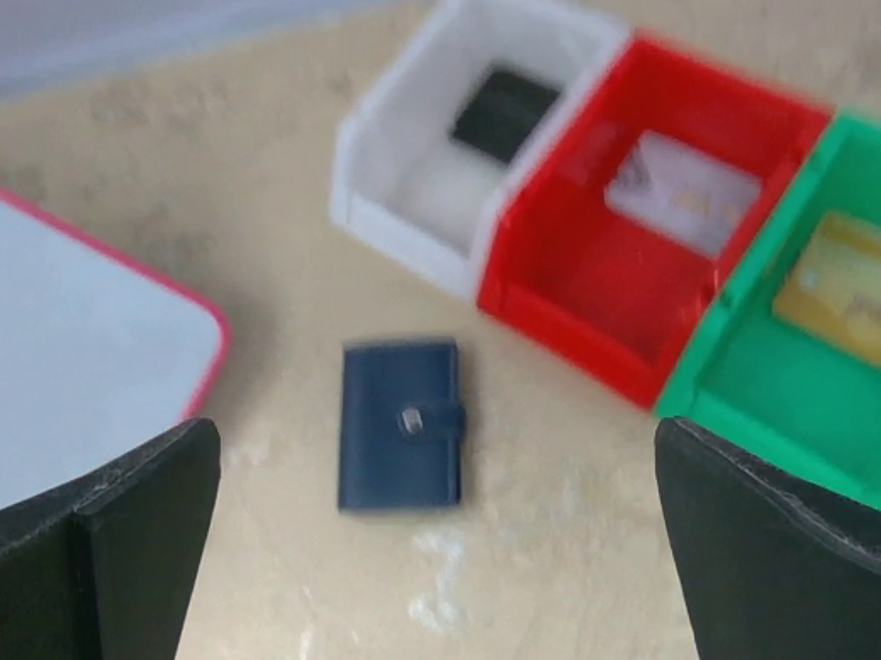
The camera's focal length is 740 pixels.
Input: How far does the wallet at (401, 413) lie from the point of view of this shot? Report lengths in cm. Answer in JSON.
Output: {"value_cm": 44.0}
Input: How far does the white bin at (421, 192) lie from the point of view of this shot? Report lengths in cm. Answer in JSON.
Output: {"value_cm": 51.0}
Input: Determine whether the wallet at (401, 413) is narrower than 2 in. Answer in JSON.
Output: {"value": false}
